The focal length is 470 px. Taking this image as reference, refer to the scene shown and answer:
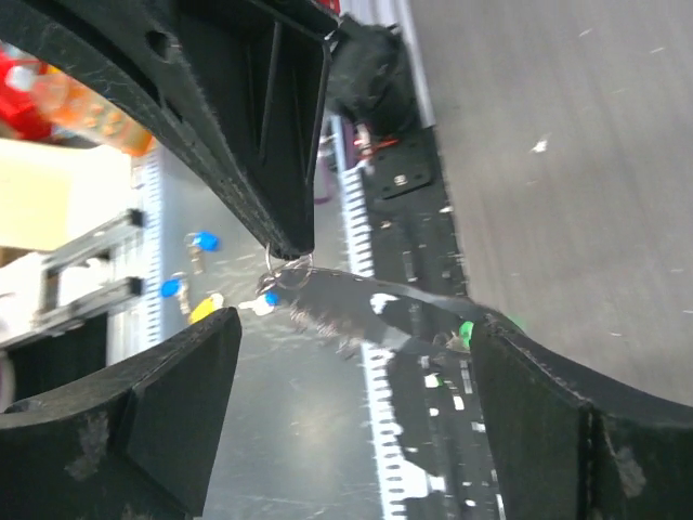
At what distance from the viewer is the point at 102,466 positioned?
0.072m

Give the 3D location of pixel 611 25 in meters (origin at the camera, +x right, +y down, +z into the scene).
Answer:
(0.257, -0.227, 0.443)

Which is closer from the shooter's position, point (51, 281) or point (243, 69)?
point (243, 69)

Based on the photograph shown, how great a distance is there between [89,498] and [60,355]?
3.071ft

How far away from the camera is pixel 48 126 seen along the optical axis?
2.690 meters

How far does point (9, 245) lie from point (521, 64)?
1.630 meters

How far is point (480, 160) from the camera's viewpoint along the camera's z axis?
487mm

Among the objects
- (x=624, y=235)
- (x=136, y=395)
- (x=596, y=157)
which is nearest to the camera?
(x=136, y=395)

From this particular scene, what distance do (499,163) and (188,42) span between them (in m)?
0.396

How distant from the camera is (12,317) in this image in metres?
0.826

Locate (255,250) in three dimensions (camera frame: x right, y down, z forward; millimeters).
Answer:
(-121, -12, 630)

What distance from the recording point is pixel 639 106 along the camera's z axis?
41.4 cm

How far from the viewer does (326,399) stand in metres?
0.524

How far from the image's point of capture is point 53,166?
1.668 metres

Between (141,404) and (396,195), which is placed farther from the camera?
(396,195)

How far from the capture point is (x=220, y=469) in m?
0.583

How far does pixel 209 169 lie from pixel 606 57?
1.441ft

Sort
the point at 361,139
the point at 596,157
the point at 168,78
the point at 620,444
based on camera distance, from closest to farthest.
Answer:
the point at 620,444 → the point at 168,78 → the point at 596,157 → the point at 361,139

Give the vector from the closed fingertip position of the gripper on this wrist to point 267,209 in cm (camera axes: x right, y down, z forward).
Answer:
(-2.9, -3.7, 1.1)

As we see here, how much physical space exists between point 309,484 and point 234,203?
0.438 m

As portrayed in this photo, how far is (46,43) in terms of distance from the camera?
5.42 inches

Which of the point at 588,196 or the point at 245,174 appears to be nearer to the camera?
the point at 245,174

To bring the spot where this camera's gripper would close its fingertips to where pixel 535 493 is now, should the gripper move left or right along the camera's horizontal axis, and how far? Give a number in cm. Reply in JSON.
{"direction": "right", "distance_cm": 3.6}

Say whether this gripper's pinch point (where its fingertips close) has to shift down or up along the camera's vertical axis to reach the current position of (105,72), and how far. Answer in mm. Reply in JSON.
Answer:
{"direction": "up", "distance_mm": 77}

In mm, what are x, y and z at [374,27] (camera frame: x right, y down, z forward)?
(26, -218, 439)

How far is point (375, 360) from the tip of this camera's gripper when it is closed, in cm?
36.5

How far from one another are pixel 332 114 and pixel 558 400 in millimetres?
571
